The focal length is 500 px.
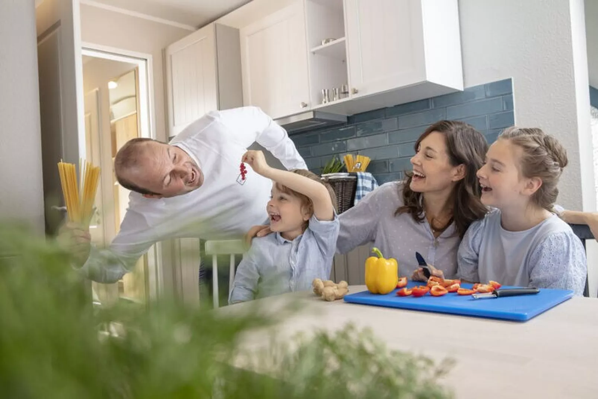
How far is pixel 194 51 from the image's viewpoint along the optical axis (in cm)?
424

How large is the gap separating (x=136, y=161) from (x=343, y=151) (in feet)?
6.45

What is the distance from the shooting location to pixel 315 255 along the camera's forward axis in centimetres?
191

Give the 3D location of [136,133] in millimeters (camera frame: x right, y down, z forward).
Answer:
(-1806, -731, 5582)

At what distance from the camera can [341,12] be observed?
3723 mm

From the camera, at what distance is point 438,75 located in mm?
2861

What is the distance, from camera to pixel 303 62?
3.57 m

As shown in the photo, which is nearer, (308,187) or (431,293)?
(431,293)

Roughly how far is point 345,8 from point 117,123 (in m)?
3.51

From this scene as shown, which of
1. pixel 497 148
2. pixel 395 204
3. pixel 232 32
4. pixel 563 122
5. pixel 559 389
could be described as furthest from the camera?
pixel 232 32

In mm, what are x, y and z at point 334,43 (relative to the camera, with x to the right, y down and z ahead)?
(237, -1053, 3391)

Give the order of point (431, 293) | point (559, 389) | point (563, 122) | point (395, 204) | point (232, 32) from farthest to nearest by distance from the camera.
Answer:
point (232, 32), point (563, 122), point (395, 204), point (431, 293), point (559, 389)

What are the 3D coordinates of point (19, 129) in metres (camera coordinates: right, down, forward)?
(-1.37, -0.34, 2.47)

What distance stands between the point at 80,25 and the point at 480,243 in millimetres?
3632

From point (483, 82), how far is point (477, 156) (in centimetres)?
123

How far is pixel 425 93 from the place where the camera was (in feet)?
10.1

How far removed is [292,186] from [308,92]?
1836 millimetres

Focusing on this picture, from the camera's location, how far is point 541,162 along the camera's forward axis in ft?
5.32

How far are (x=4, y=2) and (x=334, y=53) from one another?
6.76 feet

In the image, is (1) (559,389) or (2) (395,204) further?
(2) (395,204)

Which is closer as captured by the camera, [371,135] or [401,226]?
[401,226]

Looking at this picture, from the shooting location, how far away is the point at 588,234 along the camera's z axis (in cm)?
170

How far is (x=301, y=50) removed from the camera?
358 cm
